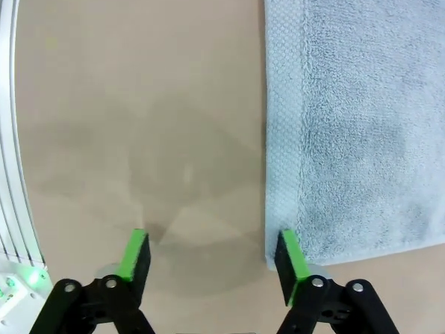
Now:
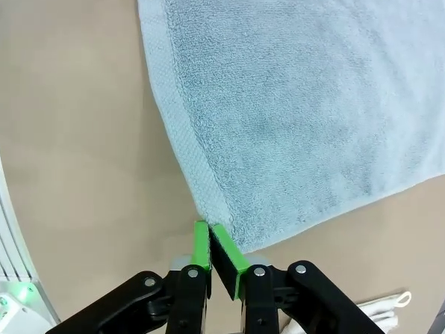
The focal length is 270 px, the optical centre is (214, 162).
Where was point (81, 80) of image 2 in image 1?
[142, 35]
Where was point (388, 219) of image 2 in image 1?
out of view
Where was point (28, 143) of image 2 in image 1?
[55, 114]
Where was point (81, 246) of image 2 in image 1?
[110, 259]
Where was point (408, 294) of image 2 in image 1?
out of view
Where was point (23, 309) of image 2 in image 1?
[31, 295]
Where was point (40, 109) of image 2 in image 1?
[77, 70]
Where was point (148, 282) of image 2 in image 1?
on the gripper
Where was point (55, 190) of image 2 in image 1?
[84, 183]
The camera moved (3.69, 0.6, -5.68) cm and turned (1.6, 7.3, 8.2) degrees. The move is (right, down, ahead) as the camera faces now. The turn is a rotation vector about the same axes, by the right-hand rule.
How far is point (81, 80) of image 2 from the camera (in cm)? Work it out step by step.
In image 1: (142, 35)
Lens distortion: too large to triangulate
Depth by eye: about 17.7 cm
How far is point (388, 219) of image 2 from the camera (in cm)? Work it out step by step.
In image 1: out of view, so can't triangulate
Depth by eye: about 24.0 cm
